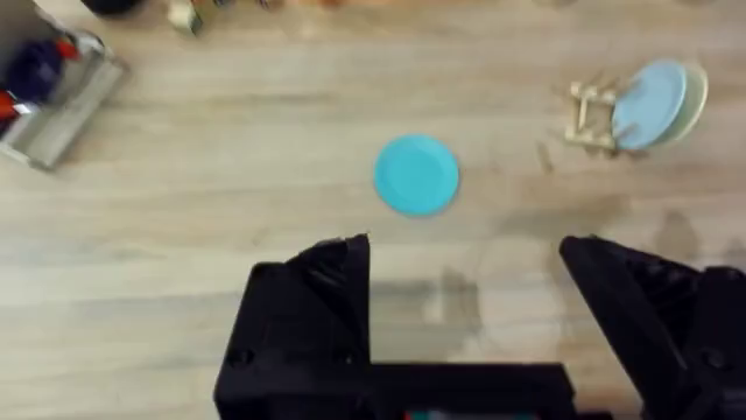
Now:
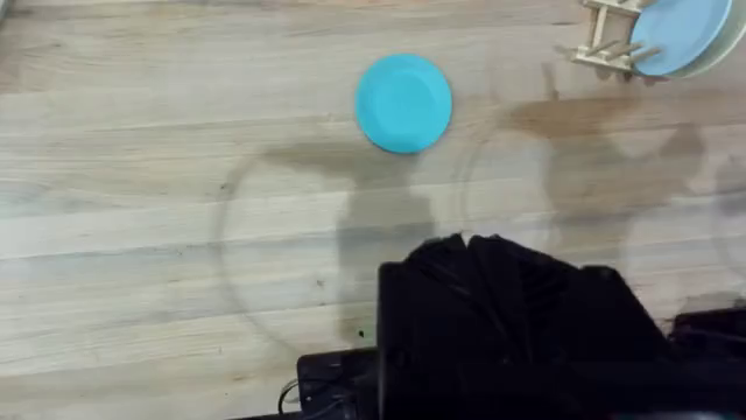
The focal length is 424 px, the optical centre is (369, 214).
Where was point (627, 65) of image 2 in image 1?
[612, 144]
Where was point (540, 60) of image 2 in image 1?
[534, 139]
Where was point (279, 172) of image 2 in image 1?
[305, 230]
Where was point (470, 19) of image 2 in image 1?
[471, 108]
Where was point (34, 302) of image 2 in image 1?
[72, 345]
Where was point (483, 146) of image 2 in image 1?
[488, 211]
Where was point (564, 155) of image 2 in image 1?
[564, 220]
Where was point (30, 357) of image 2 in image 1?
[57, 400]
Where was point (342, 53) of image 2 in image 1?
[363, 133]
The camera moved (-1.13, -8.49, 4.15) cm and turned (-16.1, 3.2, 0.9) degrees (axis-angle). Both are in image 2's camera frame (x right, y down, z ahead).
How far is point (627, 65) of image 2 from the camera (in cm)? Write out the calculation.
Match in image 1: (612, 144)
Lens distortion: small
Without the rotation = (612, 144) rotated by (16.1, -3.2, -0.9) degrees = (600, 12)
Parallax in y = 12 - 65 = -53 px
Pixels from centre = 12 - 214 = -202 px
Depth = (focal length · move down - pixels from centre · move ahead) / parallax = (424 · (-8.49) - (-202) · 4.15) / (-53) = (-3599.76 - (-838.3)) / (-53) = -2761.46 / (-53) = 52.1 cm
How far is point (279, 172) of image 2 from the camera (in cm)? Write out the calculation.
Match in image 1: (305, 230)
Lens distortion: small
Without the rotation = (305, 230) rotated by (16.1, -3.2, -0.9) degrees = (277, 110)
Parallax in y = 110 - 172 = -62 px
Pixels from centre = 110 - 214 = -104 px
Depth = (focal length · move down - pixels from centre · move ahead) / parallax = (424 · (-8.49) - (-104) · 4.15) / (-62) = (-3599.76 - (-431.6)) / (-62) = -3168.16 / (-62) = 51.1 cm
